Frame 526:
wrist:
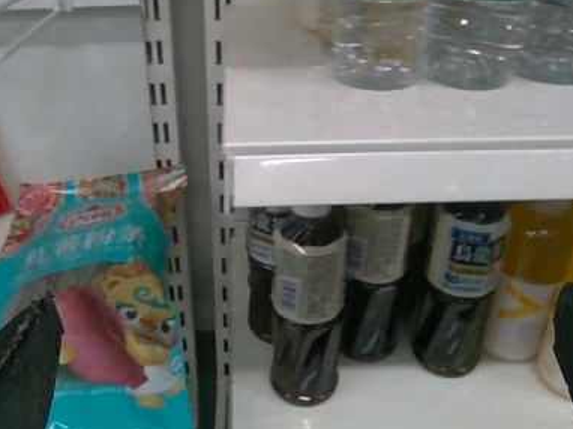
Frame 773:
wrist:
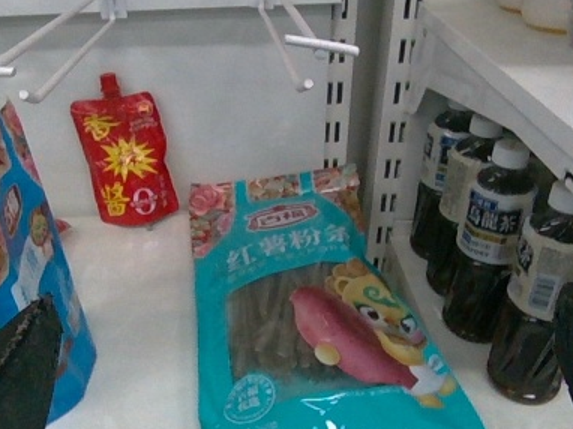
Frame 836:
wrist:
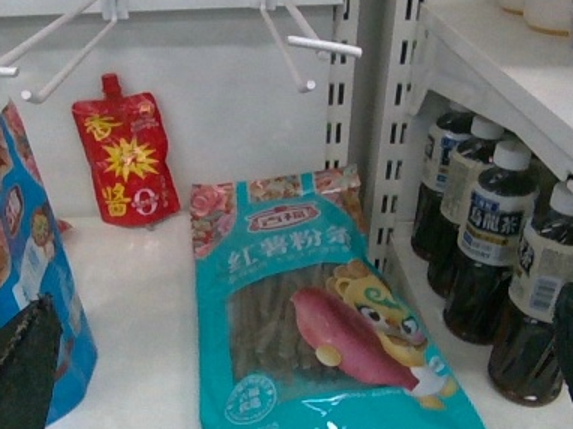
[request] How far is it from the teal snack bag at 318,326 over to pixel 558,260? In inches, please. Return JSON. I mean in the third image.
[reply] {"result_in": 7.6}
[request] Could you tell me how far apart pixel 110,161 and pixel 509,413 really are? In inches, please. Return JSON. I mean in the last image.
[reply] {"result_in": 18.7}
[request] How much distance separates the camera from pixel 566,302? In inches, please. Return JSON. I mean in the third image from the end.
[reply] {"result_in": 4.1}
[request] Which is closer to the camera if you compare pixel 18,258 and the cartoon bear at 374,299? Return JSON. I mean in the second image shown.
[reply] {"result": "pixel 18,258"}
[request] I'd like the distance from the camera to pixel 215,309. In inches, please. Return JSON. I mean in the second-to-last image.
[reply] {"result_in": 21.9}
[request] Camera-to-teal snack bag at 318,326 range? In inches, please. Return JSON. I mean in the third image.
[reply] {"result_in": 19.6}
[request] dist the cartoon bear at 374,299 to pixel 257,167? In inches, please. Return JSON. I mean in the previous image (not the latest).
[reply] {"result_in": 10.0}
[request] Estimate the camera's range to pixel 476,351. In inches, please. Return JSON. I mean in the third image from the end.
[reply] {"result_in": 22.9}
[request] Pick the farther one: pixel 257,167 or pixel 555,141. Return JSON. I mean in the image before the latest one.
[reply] {"result": "pixel 257,167"}
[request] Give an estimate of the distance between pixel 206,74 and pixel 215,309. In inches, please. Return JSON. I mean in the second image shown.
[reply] {"result_in": 10.3}
